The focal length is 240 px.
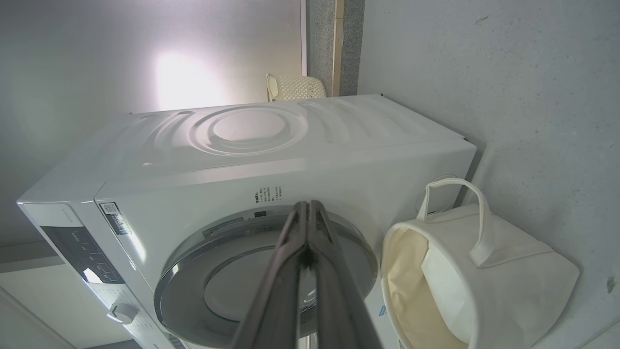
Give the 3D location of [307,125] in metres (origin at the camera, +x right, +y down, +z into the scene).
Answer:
(0.000, -0.111, 0.566)

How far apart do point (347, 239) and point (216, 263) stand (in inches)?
9.88

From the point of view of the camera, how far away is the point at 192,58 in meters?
1.09

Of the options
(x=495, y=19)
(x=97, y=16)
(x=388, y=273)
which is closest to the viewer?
(x=495, y=19)

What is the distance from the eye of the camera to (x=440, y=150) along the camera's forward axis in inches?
18.28

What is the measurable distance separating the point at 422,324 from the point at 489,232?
0.33 meters

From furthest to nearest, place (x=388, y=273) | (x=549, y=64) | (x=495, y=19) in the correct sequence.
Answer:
1. (x=388, y=273)
2. (x=495, y=19)
3. (x=549, y=64)

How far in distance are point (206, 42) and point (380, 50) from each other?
0.78m

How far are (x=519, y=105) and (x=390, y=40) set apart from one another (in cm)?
46.8

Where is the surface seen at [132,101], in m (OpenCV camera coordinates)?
(-0.817, -0.335, 1.102)

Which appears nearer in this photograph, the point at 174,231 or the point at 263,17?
the point at 174,231

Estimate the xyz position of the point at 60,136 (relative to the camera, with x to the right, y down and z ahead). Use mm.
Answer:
(-1164, -171, 1083)

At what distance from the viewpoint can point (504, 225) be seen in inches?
16.73

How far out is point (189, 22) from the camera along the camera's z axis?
1.02m

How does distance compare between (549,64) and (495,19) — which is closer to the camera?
(549,64)

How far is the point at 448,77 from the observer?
56.4cm

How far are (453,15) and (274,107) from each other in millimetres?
475

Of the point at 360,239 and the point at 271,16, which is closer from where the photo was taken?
the point at 360,239

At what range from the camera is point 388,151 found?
1.499ft

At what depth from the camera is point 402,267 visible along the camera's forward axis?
56.2 cm

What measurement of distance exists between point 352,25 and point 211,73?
0.68m

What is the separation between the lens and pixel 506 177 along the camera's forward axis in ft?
1.50

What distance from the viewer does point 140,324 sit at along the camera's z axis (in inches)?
20.99
